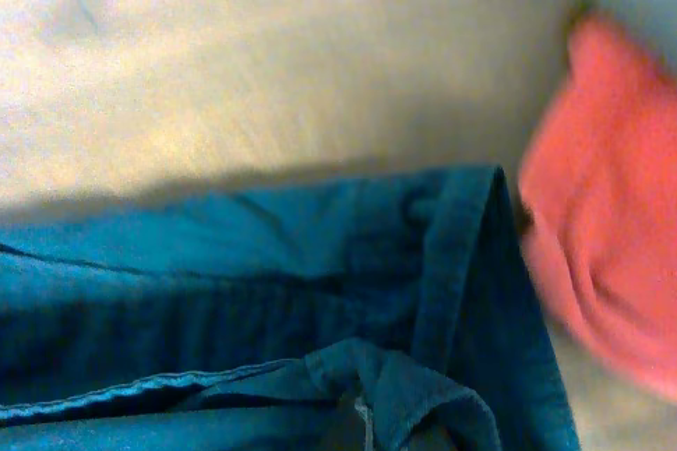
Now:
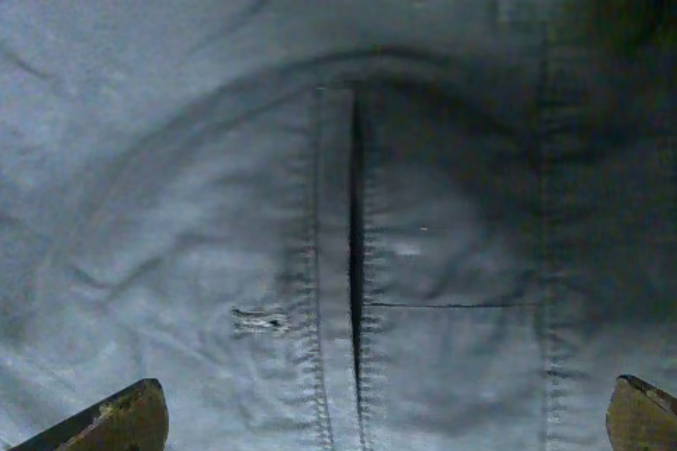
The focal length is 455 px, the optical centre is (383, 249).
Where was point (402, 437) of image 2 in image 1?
out of view
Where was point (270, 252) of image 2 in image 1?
out of view
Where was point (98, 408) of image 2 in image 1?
on the gripper
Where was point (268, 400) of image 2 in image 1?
out of view
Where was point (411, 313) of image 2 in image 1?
out of view
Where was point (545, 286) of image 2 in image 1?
out of view
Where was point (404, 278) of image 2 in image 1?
out of view
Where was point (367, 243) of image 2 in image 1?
out of view
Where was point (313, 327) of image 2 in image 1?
out of view
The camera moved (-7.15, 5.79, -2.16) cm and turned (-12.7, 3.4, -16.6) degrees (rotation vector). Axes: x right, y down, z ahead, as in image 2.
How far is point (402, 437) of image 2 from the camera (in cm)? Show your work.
Match in image 1: out of view, so can't triangulate
Depth ≈ 18.8 cm
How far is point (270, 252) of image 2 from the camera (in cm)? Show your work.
Match in image 1: out of view, so can't triangulate
Depth ≈ 19.0 cm
